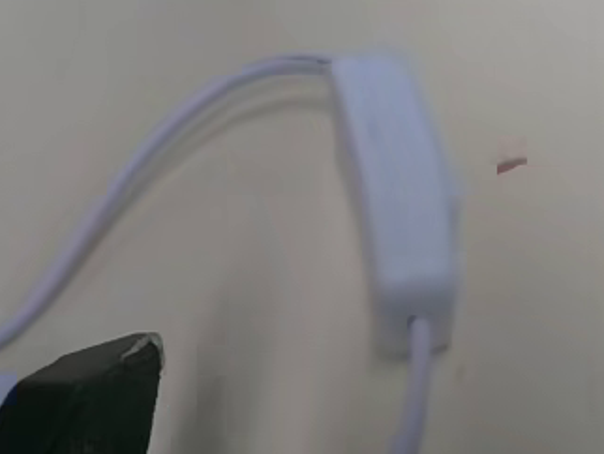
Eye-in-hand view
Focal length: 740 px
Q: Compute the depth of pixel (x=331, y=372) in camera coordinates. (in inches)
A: 5.3
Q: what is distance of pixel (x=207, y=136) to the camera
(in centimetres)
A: 17.9
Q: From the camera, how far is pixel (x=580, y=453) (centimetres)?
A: 11.1
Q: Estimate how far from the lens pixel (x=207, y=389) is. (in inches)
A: 5.6
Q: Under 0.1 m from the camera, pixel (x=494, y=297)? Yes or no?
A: no
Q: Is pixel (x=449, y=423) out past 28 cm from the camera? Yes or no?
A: no
